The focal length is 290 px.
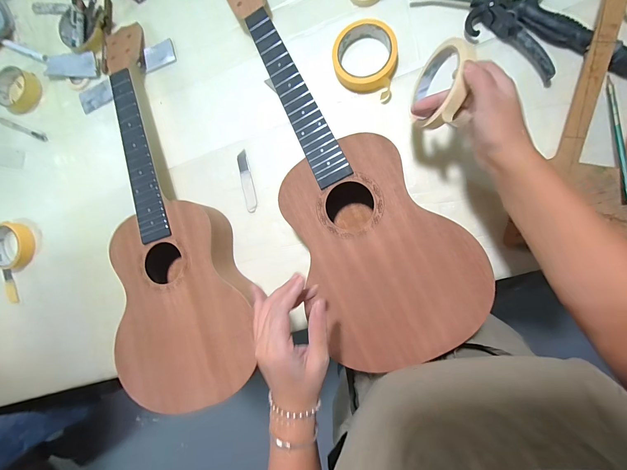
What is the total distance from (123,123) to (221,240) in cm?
24.2

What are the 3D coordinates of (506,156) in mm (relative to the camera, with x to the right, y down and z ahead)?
(186, -76, 282)

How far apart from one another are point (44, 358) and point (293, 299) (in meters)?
0.74

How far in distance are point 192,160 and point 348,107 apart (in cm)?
27.4

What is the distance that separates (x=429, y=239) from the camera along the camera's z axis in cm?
36.1

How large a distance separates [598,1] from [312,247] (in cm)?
49.6

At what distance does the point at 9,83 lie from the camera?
1.842 feet

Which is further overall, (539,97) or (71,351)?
(71,351)

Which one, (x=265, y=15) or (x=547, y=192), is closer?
(x=547, y=192)

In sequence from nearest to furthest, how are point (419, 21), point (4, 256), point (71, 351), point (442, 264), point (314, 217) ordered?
point (442, 264) → point (314, 217) → point (419, 21) → point (4, 256) → point (71, 351)

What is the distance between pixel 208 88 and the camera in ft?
1.66

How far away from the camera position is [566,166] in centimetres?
39.0

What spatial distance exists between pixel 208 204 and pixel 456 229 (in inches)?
14.93

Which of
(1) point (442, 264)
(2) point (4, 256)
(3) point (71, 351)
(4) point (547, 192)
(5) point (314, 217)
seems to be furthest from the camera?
(3) point (71, 351)

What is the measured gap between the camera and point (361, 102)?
0.46 meters

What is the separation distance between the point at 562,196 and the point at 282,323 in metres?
0.28

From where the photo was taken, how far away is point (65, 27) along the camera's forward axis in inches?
20.66

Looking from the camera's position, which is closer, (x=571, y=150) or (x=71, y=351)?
(x=571, y=150)

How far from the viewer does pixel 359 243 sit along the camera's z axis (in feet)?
1.25

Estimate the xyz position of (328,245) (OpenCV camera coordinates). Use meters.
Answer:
(0.020, 0.014, 0.388)

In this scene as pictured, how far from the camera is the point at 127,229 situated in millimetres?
440

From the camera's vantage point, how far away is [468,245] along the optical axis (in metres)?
0.35

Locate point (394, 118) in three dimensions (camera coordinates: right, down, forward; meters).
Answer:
(0.124, -0.177, 0.445)
